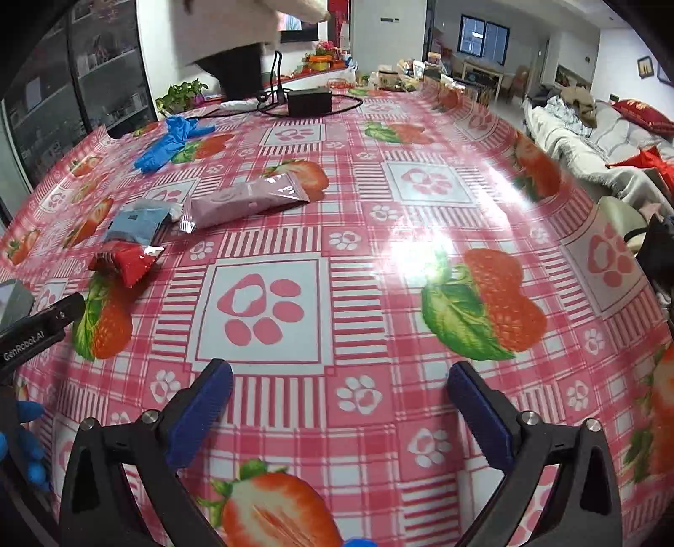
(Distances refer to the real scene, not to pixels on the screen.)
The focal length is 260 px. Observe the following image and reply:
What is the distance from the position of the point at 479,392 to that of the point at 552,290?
107 millimetres

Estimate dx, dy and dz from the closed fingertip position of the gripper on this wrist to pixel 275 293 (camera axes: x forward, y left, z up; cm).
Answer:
(0.5, 3.5, 3.3)

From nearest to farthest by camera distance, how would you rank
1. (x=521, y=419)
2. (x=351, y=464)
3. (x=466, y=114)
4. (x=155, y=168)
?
(x=521, y=419)
(x=351, y=464)
(x=155, y=168)
(x=466, y=114)

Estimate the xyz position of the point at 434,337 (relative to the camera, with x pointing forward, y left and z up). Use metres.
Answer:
(0.119, -0.046, -0.024)

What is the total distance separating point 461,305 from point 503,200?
125 mm

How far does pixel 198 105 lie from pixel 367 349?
2.21 meters

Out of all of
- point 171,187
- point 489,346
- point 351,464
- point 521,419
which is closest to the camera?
point 521,419

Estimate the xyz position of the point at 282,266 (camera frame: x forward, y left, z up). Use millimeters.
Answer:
(144, 33, 12)

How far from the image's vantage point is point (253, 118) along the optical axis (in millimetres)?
322

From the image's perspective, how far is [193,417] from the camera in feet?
0.23

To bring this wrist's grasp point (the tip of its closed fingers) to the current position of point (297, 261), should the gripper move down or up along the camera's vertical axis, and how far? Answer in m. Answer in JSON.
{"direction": "up", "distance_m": 0.051}

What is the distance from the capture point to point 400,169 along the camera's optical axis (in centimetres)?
21.2

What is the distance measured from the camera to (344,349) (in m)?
0.12

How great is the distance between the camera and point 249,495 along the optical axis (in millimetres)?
76

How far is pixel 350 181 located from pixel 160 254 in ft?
0.51

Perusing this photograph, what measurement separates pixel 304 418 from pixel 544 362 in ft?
0.42

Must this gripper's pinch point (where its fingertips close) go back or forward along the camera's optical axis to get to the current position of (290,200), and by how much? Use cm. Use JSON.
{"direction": "forward", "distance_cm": 4.7}

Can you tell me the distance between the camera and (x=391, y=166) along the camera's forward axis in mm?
215

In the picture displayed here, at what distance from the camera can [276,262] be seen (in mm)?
146

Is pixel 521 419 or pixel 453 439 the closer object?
pixel 521 419

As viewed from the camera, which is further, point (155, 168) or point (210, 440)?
point (155, 168)

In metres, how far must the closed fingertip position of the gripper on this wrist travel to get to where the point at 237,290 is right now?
0.07

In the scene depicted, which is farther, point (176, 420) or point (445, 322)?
point (445, 322)

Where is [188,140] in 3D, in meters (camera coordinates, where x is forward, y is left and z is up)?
(0.289, 0.222, 0.217)

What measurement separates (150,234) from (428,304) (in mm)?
190

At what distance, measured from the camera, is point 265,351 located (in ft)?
0.38

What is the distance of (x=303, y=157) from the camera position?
226 millimetres
